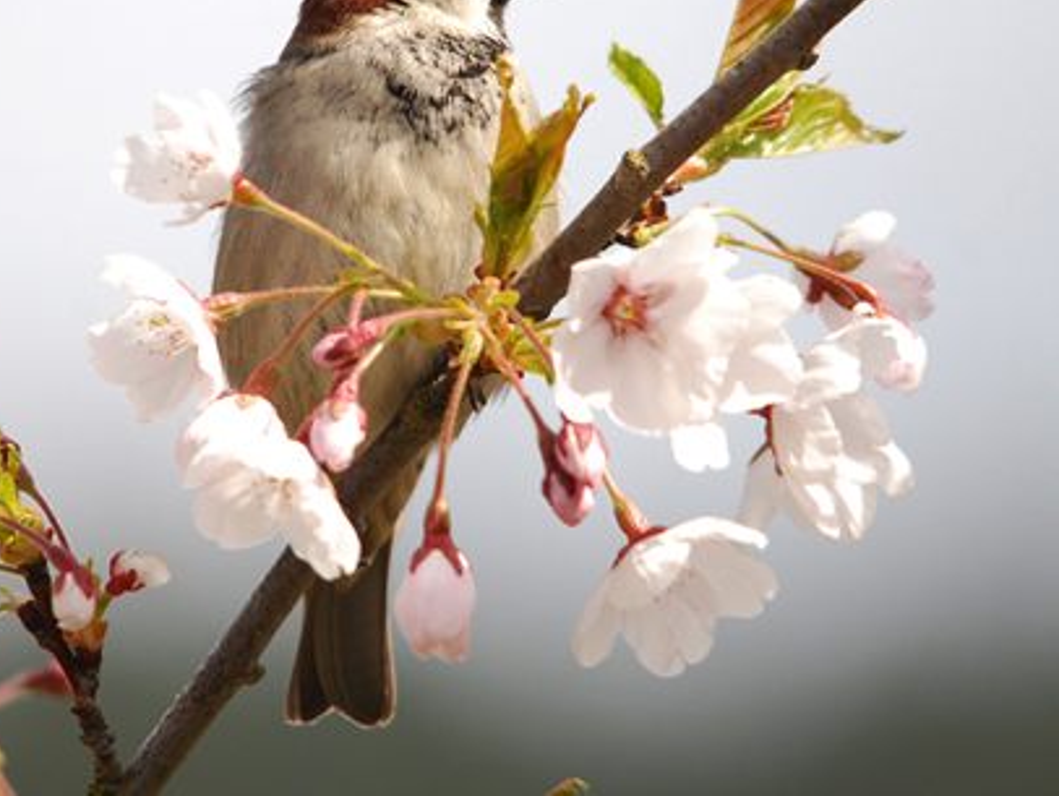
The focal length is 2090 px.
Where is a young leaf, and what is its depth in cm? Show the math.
Position in the image: (522, 176)
Endpoints: (494, 275), (572, 87)
Apparent size = √((572 - 494)² + (275 - 87)²) = 204 px
True size ≈ 3.3 cm
Distance from the camera = focal length × true size / apparent size = 2090 × 3.3 / 204 = 33.8 cm
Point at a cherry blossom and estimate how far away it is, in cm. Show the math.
Position in the image: (830, 442)
Endpoints: (804, 528), (869, 322)
Apparent size = √((869 - 804)² + (528 - 322)²) = 216 px
True size ≈ 3.5 cm
Distance from the camera = focal length × true size / apparent size = 2090 × 3.5 / 216 = 33.9 cm
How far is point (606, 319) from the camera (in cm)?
31.8
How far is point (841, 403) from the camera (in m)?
0.336
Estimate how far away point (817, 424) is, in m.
0.334
